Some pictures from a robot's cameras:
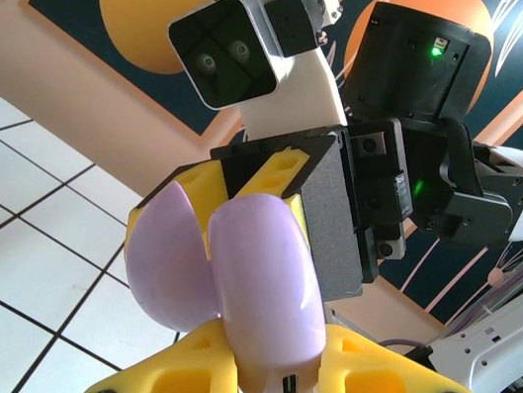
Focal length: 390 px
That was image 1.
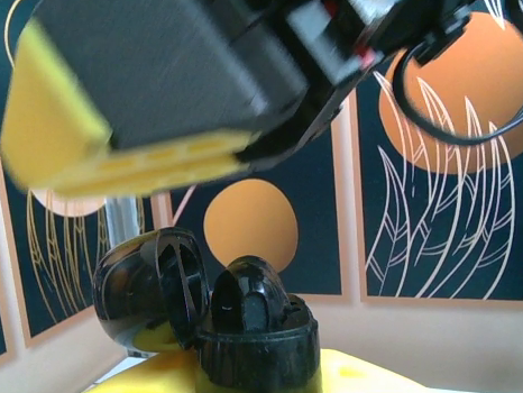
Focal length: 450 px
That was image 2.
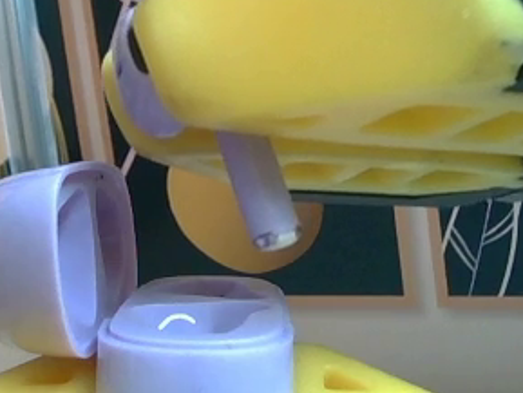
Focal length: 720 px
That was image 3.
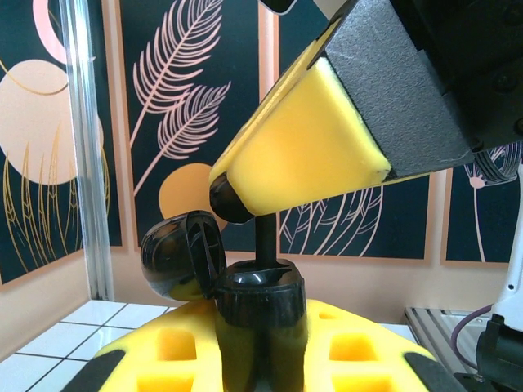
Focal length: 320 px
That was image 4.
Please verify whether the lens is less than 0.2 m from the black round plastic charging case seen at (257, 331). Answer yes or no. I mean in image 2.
Yes.
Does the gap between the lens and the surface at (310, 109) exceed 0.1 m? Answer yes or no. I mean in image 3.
No.
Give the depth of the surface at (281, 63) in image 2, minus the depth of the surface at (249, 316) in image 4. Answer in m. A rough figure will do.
0.04 m.
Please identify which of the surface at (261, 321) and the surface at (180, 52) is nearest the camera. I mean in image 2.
The surface at (261, 321).
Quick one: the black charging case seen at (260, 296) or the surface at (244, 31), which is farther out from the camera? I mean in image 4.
The surface at (244, 31).
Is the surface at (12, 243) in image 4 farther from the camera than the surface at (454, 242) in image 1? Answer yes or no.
Yes.
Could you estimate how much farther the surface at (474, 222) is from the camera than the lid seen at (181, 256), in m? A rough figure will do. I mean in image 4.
Approx. 0.58 m.
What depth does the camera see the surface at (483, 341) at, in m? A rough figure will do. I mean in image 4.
Approx. 0.36 m.
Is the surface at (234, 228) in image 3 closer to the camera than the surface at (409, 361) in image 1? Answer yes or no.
No.
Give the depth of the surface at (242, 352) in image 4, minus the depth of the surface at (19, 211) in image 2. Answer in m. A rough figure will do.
-0.58 m.
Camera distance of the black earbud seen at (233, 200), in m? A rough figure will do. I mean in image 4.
Approx. 0.09 m.
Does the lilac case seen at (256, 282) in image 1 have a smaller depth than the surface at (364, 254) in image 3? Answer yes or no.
Yes.
